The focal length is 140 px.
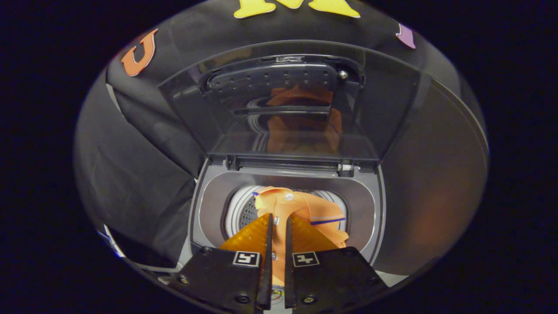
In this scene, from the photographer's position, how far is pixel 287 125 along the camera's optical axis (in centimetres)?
19.7

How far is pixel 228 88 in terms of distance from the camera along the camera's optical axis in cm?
14.7

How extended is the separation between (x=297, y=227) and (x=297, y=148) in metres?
0.160

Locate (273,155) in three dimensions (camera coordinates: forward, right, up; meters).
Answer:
(0.268, -0.017, 0.016)

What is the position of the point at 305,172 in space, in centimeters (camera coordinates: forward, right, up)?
(27.6, 4.5, -2.3)

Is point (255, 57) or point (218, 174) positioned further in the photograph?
point (218, 174)

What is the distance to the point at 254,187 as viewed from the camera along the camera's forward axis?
0.343 m

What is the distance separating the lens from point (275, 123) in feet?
0.643

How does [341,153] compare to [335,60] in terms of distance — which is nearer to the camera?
[335,60]

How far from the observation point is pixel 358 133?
18.3cm

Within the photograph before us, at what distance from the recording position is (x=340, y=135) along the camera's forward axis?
19.6 cm

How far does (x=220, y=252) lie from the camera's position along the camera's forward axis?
0.200 feet

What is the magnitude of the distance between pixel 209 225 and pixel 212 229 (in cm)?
1.3

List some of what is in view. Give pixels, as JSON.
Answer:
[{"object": "orange shirt", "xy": [305, 209]}, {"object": "smooth grey wall", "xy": [436, 183]}]

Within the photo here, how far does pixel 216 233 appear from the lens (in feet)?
0.863

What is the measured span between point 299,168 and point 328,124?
0.418 ft

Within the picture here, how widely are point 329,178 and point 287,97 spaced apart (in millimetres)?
186

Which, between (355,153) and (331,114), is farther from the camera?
(355,153)
